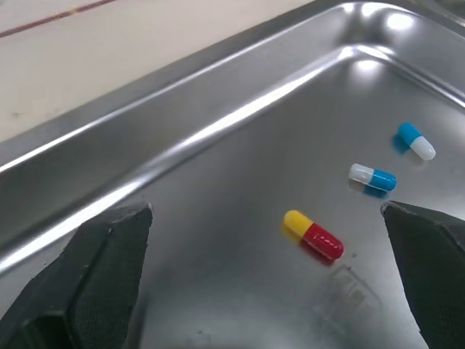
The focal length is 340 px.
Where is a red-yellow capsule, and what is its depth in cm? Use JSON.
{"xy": [312, 233], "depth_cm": 12.2}
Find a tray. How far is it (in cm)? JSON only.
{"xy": [249, 132], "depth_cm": 15.5}
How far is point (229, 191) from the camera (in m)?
0.135
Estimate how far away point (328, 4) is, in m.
0.183
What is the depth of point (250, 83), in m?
0.160
